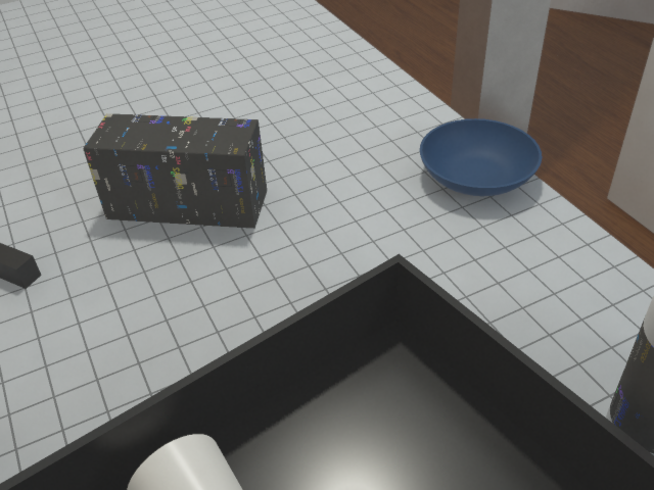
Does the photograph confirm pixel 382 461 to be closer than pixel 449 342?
Yes

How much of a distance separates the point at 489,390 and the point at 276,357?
17.2 cm

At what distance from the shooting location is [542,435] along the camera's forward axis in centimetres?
52.8

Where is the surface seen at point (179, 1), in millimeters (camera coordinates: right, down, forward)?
(-250, -413, 1188)

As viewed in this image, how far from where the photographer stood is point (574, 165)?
2066mm

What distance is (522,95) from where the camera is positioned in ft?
5.66

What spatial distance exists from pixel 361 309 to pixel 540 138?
5.740ft

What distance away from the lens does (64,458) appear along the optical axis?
466mm

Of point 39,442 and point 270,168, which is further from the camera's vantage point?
point 270,168

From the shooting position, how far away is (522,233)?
72.1 cm

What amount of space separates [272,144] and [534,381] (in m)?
0.47

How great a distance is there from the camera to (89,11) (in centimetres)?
117.3

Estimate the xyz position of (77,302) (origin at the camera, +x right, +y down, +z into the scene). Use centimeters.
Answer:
(-24.0, 5.5, 67.4)

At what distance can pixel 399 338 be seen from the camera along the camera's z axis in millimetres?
621

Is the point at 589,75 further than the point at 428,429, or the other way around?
the point at 589,75

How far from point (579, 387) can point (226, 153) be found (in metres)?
0.38

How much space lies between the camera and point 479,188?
72.4 centimetres
